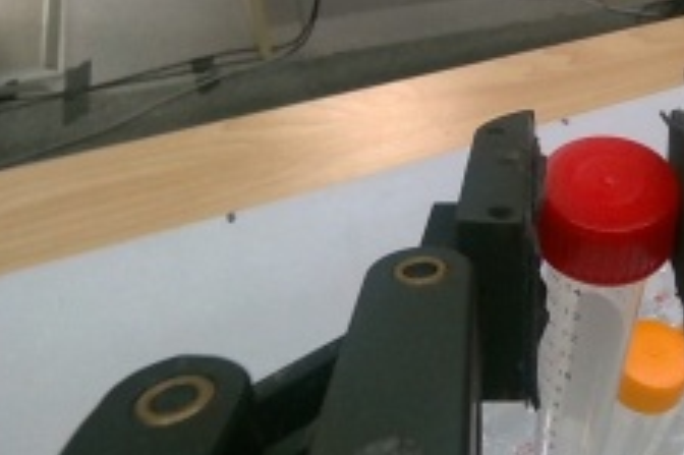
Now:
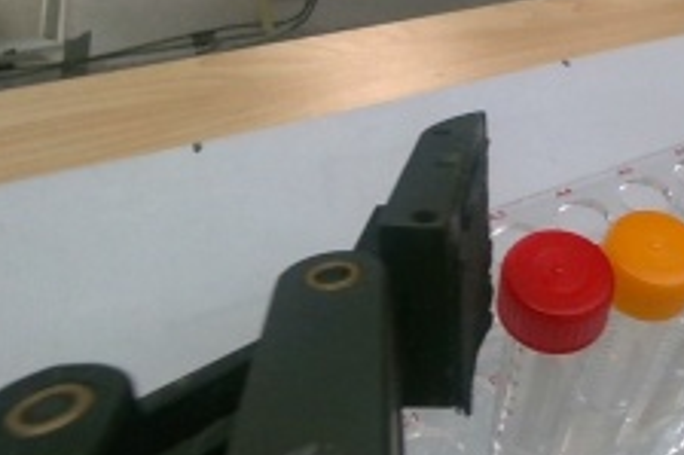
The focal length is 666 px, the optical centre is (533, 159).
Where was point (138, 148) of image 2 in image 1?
[173, 215]
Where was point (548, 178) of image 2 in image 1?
hidden
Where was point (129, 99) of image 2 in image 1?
[161, 166]
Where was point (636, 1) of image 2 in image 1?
[629, 51]
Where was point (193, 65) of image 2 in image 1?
[217, 130]
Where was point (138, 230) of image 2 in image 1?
[183, 300]
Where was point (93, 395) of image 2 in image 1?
on the gripper
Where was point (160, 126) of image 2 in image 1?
[191, 192]
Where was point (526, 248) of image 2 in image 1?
moved
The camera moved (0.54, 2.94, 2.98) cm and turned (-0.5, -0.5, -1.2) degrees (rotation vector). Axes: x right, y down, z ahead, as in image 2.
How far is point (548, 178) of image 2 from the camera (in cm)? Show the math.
Same point in image 1: hidden, so can't triangulate
Estimated depth ≈ 31.8 cm
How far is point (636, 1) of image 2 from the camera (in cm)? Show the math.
Same point in image 1: (629, 51)
Lens distortion: small
With the camera's turn undone = (629, 51) rotated by (0.5, 0.5, 1.2) degrees = (637, 47)
Shift in y = 47 − 1 = 46 px
Pixels from centre = 47 − 159 = -112 px
Depth = (focal length × move down − pixels from centre × move ahead) / shift = (666 × 2.94 − (-112) × 2.98) / 46 = (1958.04 − (-333.76)) / 46 = 2291.8 / 46 = 49.8 cm
